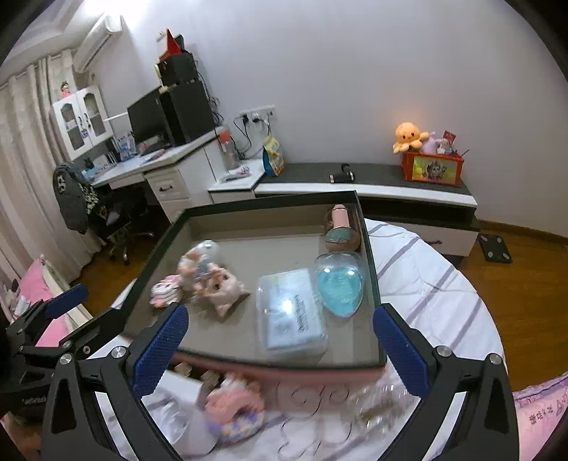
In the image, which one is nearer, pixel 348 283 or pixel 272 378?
pixel 272 378

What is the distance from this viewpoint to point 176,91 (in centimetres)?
95.7

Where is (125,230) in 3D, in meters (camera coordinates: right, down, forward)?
(-1.447, -0.019, 1.642)

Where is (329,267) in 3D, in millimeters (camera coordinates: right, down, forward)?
(48, 38, 225)

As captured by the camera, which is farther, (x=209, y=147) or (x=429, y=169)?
(x=209, y=147)

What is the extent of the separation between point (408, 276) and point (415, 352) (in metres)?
0.19

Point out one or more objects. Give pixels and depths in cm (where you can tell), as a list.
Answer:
- clear-lidded blue container [338,289]
- tray [369,255]: 20.6 cm

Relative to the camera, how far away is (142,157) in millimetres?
1345

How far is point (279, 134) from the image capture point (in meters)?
1.30

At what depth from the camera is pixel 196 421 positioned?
131 millimetres

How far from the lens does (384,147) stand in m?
1.13

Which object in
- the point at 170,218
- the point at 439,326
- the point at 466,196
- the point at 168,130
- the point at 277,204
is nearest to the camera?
the point at 439,326

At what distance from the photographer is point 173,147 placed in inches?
47.75

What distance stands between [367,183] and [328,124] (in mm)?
433

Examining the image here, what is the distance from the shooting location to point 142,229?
5.787 feet

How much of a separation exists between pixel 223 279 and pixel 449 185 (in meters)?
1.19

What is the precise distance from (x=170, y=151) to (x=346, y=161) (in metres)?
1.06

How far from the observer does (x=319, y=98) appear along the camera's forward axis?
107.3 cm
